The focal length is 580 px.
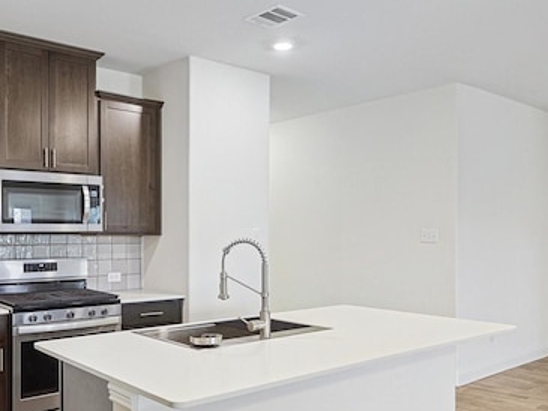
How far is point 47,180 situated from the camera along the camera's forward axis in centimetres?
383

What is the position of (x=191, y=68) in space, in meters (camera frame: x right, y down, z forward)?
(-0.62, -1.02, 4.34)

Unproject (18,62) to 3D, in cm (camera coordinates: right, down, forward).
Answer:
(-169, -95, 375)

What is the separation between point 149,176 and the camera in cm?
453

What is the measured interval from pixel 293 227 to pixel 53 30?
366 centimetres

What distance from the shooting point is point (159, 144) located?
4591mm

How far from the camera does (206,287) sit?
435 cm

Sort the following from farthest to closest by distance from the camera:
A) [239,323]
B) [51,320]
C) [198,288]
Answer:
1. [198,288]
2. [51,320]
3. [239,323]

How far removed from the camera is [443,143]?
531cm

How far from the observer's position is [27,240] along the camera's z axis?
4.03 metres

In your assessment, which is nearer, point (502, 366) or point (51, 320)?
point (51, 320)

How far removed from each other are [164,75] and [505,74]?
2812 millimetres

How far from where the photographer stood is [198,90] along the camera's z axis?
4.38 m

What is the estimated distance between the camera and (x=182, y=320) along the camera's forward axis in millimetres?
4239

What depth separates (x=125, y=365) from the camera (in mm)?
1935

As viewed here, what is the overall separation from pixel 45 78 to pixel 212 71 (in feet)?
4.11

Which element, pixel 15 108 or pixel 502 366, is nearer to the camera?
pixel 15 108

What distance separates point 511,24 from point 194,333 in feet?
9.31

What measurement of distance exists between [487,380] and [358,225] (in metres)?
1.85

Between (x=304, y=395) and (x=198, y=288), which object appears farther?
(x=198, y=288)

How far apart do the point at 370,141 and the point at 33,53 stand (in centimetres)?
334

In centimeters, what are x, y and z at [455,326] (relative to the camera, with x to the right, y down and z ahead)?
(90, 61, 298)

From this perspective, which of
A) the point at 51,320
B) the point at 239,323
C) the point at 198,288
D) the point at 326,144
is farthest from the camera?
the point at 326,144
